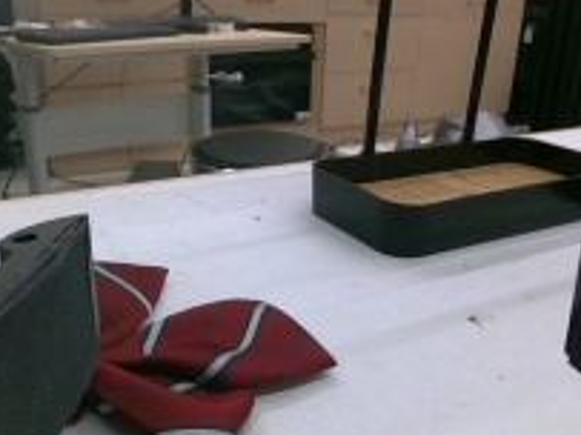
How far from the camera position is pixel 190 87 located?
81.83 inches

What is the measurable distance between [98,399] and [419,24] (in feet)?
10.803

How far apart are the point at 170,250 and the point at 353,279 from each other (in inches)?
3.94

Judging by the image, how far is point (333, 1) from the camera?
294.1 centimetres

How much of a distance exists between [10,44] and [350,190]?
1.324 meters

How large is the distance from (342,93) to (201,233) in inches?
113.68

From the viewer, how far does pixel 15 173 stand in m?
2.664

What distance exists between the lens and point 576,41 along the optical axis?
64.71 inches

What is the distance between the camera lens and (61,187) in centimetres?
244.4

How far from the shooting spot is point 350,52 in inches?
121.83

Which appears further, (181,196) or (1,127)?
(1,127)

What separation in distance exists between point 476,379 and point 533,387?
20mm

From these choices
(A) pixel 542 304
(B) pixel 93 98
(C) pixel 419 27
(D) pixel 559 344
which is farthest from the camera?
(C) pixel 419 27

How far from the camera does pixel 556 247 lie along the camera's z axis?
35.6 centimetres

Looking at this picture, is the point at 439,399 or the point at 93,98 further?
the point at 93,98

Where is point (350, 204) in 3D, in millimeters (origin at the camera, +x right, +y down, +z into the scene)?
(34, -7, 355)

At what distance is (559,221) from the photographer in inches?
15.21

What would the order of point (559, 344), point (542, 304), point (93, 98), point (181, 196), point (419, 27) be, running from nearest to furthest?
1. point (559, 344)
2. point (542, 304)
3. point (181, 196)
4. point (93, 98)
5. point (419, 27)

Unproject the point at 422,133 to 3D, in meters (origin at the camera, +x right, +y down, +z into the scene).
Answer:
(0.681, -0.437, 3.250)

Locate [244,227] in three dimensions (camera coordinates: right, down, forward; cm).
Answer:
(-2.7, 0.6, 37.1)

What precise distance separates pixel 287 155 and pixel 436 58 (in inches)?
88.38

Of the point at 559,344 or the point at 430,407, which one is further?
the point at 559,344

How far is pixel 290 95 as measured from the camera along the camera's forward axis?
10.146ft
